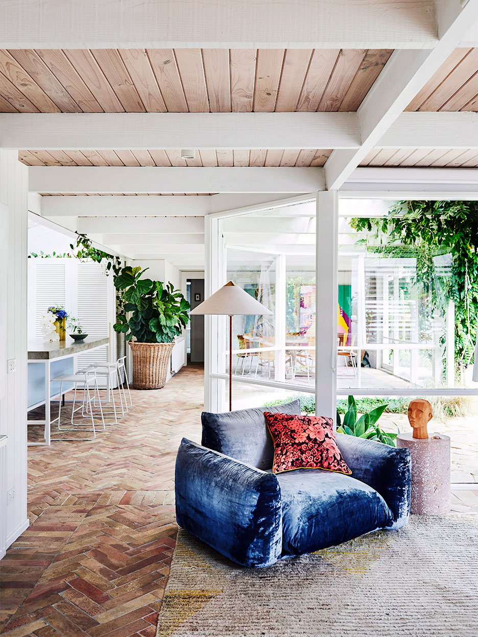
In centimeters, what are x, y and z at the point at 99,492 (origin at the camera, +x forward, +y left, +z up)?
(362, 103, -129)

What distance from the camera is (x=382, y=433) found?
3.87 m

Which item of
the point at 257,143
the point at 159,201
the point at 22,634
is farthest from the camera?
the point at 159,201

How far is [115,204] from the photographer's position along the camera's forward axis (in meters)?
4.66

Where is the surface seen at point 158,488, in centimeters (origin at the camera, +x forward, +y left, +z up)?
(367, 60, -128)

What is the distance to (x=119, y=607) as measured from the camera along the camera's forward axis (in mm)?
2193

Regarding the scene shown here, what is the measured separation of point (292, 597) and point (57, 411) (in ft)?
16.3

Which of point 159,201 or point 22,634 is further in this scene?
point 159,201

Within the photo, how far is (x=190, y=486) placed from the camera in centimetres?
278

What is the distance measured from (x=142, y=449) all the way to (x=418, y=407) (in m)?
2.64

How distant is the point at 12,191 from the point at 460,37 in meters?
2.48

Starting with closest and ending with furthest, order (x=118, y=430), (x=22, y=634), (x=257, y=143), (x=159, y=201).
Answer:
(x=22, y=634) → (x=257, y=143) → (x=159, y=201) → (x=118, y=430)

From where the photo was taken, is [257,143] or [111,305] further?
[111,305]

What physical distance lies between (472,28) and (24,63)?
177 cm

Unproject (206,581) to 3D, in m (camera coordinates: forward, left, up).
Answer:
(2.40, 0.16, -1.29)

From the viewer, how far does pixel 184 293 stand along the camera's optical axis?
1193 centimetres

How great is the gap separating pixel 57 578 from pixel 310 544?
4.23 feet

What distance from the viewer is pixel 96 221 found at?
573 cm

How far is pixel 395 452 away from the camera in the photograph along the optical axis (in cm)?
292

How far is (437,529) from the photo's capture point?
118 inches

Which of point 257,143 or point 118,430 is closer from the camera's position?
point 257,143

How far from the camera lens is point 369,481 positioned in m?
2.95

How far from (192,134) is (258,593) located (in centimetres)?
233
